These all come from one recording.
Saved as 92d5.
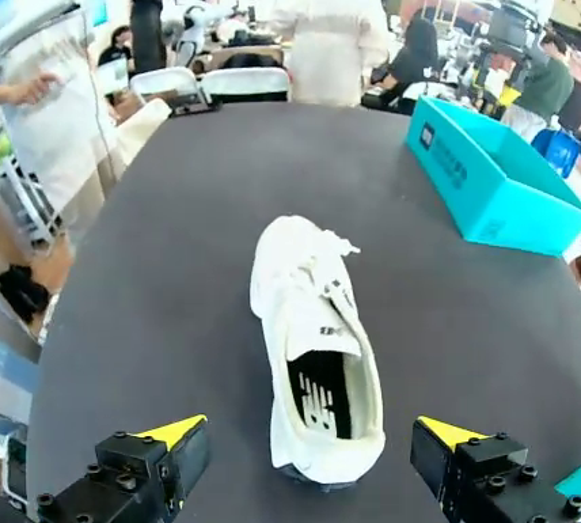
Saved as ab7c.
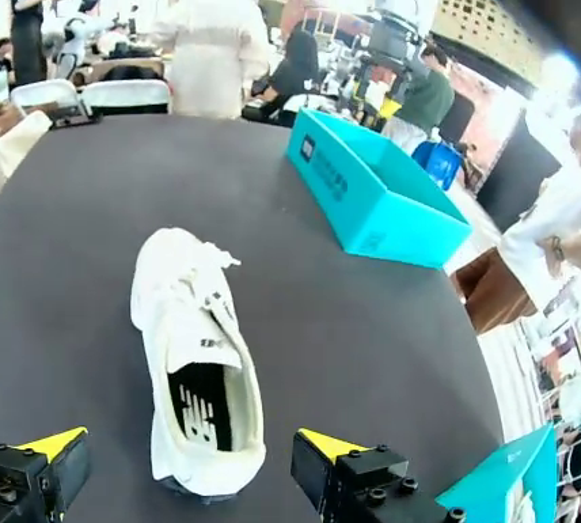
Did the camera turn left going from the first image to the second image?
No

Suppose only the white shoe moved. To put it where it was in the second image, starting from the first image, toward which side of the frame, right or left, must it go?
Left

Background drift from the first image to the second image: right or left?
Left

